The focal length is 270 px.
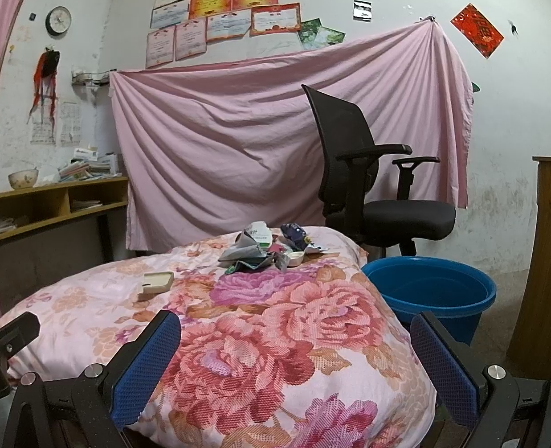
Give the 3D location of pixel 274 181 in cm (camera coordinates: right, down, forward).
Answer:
(-0.7, -20.4, 129.6)

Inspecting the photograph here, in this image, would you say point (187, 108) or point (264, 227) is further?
point (187, 108)

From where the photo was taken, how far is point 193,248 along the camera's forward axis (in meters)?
0.561

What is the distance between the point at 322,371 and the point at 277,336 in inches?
2.41

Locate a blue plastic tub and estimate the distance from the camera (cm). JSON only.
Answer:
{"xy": [428, 291], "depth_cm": 53.4}

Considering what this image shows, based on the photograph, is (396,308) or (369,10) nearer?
(396,308)

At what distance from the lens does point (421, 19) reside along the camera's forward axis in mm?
1087

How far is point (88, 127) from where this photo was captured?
4.461 ft

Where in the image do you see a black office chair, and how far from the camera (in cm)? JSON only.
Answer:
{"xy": [366, 184], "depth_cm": 76.6}

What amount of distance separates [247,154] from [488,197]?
1.381 metres

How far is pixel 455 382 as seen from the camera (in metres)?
0.059

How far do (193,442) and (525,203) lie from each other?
197.1cm

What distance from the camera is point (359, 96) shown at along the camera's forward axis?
1211 millimetres

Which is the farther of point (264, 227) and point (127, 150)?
point (127, 150)

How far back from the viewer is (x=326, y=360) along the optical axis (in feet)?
0.621

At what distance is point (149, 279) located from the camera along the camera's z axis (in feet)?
1.284

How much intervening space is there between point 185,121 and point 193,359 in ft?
4.328

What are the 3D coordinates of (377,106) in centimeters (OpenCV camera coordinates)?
(49.8, -58.5, 119.9)

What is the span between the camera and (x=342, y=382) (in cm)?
16.8
